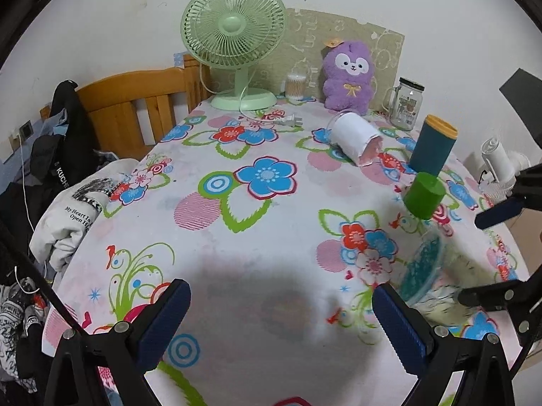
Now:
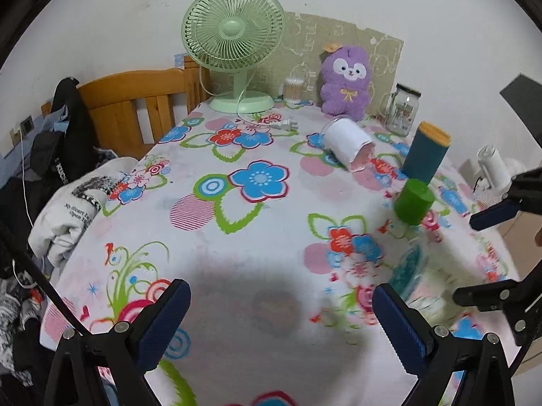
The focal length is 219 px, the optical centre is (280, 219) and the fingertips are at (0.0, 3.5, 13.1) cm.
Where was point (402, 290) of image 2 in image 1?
[420, 285]
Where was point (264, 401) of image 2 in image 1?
out of view
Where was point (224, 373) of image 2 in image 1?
[236, 380]
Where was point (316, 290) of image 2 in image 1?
[331, 288]
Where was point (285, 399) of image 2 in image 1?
[303, 405]
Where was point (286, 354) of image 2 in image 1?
[300, 357]
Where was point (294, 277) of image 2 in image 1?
[306, 275]
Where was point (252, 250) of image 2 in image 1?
[261, 249]
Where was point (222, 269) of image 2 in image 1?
[230, 269]
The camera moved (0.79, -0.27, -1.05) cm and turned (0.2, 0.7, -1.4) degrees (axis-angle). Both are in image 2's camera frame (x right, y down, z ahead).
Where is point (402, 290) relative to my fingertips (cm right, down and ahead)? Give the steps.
In image 1: (420, 285)
Lens distortion: too large to triangulate
Depth ≈ 16.9 cm
Right of the camera ≈ 11.2 cm
Down from the camera ≈ 6.5 cm
Offset = (right, down, depth) - fingertips = (11.2, 6.5, 16.9) - (0.0, 3.5, 13.1) = (11.2, 3.0, 3.8) cm
Would the fingertips close on that exact spot? no
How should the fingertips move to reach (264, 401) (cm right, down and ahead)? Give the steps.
In image 1: out of view, so can't triangulate
Depth ≈ 12.2 cm
Right of the camera ≈ -1.2 cm
Down from the camera ≈ 13.7 cm
Offset = (right, down, depth) - fingertips = (-1.2, 13.7, 12.2) - (0.0, 3.5, 13.1) = (-1.2, 10.2, -0.9) cm
Would the fingertips close on that exact spot? no
